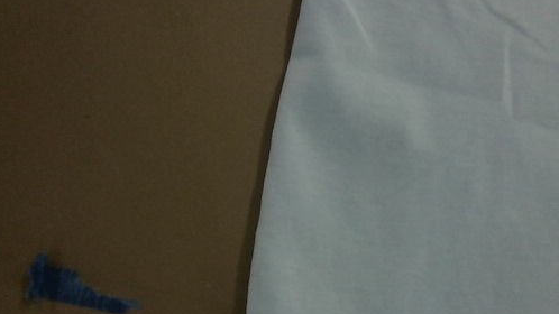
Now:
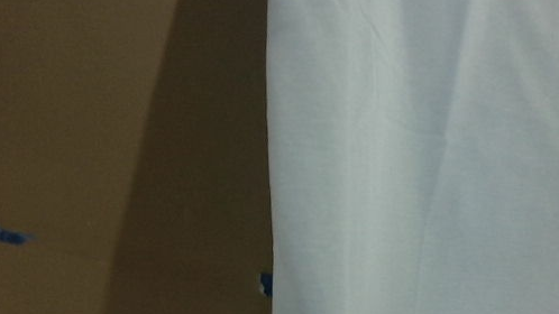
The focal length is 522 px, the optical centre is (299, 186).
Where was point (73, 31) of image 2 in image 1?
[188, 42]
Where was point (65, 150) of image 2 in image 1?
[178, 191]
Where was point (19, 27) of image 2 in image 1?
[124, 37]
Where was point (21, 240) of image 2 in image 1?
[124, 308]
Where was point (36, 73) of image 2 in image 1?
[144, 94]
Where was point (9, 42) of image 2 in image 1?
[112, 56]
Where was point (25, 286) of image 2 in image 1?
out of view
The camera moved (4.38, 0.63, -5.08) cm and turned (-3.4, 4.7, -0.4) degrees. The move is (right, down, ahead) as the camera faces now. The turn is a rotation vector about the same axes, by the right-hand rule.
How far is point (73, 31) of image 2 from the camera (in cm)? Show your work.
Match in image 1: (188, 42)
Lens distortion: small
With the camera's turn undone = (188, 42) rotated by (3.4, -4.7, 0.4) degrees = (141, 4)
Parallax in x = 141 - 73 = 68 px
Pixels from centre = 141 - 299 = -158 px
Depth = (focal length · move right - pixels from centre · move ahead) / parallax = (522 · 4.38 - (-158) · (-5.08)) / 68 = (2286.36 - 802.64) / 68 = 1483.72 / 68 = 21.8 cm
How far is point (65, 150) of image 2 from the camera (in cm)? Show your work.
Match in image 1: (178, 191)
Lens distortion: small
With the camera's turn undone = (178, 191) rotated by (3.4, -4.7, 0.4) degrees = (132, 159)
Parallax in x = 132 - 65 = 67 px
Pixels from centre = 132 - 299 = -167 px
Depth = (focal length · move right - pixels from centre · move ahead) / parallax = (522 · 4.38 - (-167) · (-5.08)) / 67 = (2286.36 - 848.36) / 67 = 1438 / 67 = 21.5 cm
